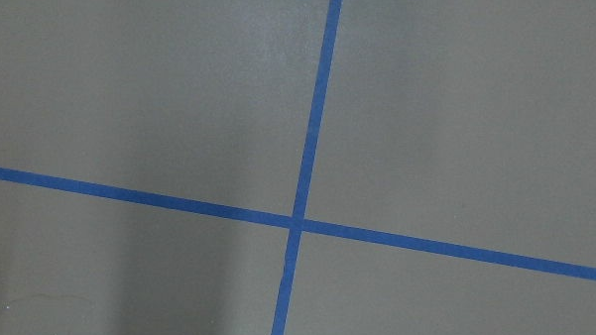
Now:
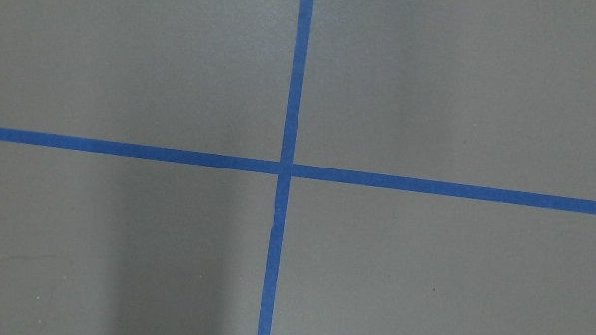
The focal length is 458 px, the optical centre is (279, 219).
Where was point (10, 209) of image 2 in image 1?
[34, 250]
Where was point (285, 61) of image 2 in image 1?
[300, 124]
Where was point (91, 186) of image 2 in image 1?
[113, 232]
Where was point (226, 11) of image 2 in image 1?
[248, 75]
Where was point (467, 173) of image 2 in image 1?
[465, 235]
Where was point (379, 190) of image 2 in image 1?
[383, 247]
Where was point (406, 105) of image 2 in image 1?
[410, 169]
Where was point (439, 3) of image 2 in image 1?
[444, 78]
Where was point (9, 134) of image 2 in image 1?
[38, 179]
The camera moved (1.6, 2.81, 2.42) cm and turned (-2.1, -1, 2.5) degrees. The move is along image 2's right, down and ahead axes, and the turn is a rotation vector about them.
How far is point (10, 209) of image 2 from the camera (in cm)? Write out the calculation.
Same point in image 1: (34, 250)
Lens distortion: small
With the camera's turn undone = (34, 250) rotated by (2.1, 1, -2.5) degrees = (46, 243)
Parallax in x = 46 − 10 = 36 px
Pixels from centre = 46 − 279 = -233 px
Depth = (focal length × move right − pixels from centre × move ahead) / parallax = (458 × 1.6 − (-233) × 2.42) / 36 = (732.8 − (-563.86)) / 36 = 1296.66 / 36 = 36.0 cm
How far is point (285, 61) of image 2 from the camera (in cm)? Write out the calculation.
Same point in image 1: (300, 124)
Lens distortion: small
With the camera's turn undone = (300, 124) rotated by (2.1, 1, -2.5) degrees = (304, 105)
Parallax in y = 105 − 61 = 44 px
Pixels from centre = 105 − 219 = -114 px
Depth = (focal length × move down − pixels from centre × move ahead) / parallax = (458 × 2.81 − (-114) × 2.42) / 44 = (1286.98 − (-275.88)) / 44 = 1562.86 / 44 = 35.5 cm
